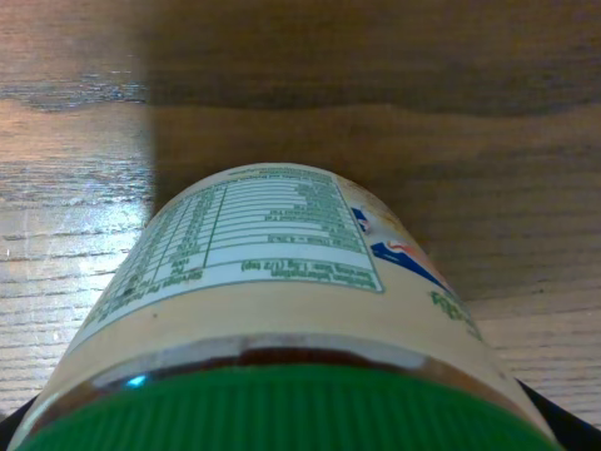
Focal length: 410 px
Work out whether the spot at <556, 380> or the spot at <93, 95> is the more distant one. the spot at <556, 380>
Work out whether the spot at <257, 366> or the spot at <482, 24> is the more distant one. the spot at <482, 24>
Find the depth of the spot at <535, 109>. approximately 90 mm
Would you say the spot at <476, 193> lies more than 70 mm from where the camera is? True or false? true
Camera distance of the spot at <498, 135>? approximately 92 mm
